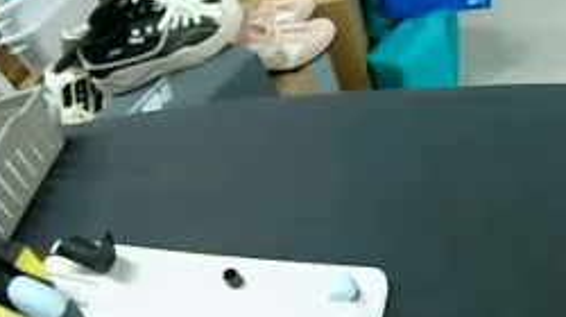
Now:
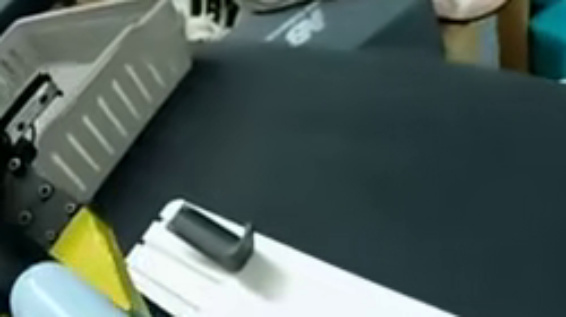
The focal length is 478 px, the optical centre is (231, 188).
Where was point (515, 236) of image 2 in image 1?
[297, 202]
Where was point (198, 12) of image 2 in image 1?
[69, 103]
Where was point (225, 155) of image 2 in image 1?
[94, 200]
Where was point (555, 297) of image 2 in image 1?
[331, 233]
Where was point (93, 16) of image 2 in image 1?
out of view
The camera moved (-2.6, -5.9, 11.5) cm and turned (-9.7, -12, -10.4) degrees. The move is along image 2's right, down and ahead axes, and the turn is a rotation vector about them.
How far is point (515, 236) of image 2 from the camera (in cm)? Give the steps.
Same point in image 1: (297, 202)
Lens distortion: too large to triangulate
Depth ~ 22.2 cm
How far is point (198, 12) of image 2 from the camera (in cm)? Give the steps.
Same point in image 1: (69, 103)
Lens distortion: too large to triangulate
Depth ~ 85.0 cm
